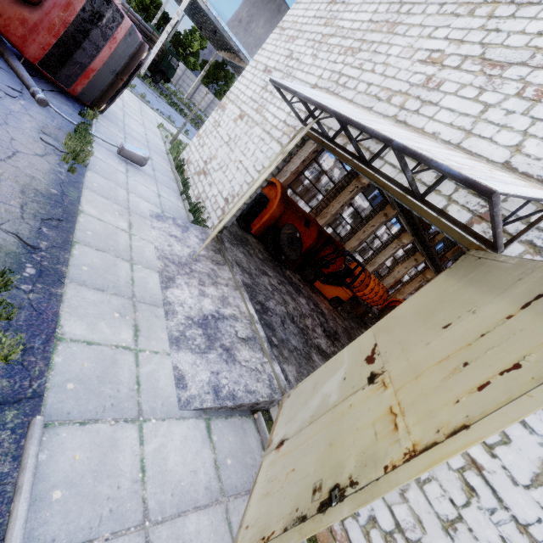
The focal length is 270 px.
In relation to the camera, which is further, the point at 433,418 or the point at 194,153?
the point at 194,153

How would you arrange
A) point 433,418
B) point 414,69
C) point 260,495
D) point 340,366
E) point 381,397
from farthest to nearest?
point 414,69
point 340,366
point 260,495
point 381,397
point 433,418

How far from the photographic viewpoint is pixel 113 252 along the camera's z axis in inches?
199

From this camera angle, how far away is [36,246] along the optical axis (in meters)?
3.85

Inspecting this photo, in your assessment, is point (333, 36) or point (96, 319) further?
point (333, 36)

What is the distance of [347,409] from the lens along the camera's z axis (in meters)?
3.00

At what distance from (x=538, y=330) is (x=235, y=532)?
3684 mm

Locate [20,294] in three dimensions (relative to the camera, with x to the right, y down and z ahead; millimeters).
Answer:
(-3039, 283, 3291)

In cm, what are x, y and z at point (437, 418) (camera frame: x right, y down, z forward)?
(122, 108, 200)

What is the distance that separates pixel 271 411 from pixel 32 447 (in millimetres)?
3572

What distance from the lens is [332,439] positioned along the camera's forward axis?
2775mm

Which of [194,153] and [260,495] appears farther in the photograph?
[194,153]

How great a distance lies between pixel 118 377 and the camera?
3434 millimetres

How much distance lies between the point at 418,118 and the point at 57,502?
738 cm

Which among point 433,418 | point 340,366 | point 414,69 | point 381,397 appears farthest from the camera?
point 414,69

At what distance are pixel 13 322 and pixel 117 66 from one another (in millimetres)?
9532

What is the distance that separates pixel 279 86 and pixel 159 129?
1168 cm

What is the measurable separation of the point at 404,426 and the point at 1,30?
39.2ft

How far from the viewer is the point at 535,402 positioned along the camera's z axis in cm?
157

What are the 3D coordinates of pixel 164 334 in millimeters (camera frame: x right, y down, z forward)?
(-1785, 1051, 4516)

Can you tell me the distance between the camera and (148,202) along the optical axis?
7.64 meters

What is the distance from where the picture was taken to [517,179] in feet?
11.7

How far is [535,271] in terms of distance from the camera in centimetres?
247
